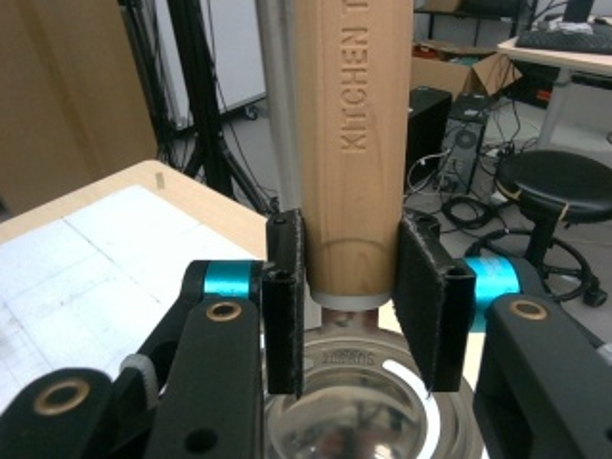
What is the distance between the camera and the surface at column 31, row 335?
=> 0.47 m
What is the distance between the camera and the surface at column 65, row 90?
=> 1.75 m
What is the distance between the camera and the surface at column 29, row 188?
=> 1.77 m
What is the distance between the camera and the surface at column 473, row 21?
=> 2.96 m
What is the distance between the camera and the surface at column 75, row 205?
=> 0.70 m
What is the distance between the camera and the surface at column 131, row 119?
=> 2.01 m
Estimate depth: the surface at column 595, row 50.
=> 1.26 m
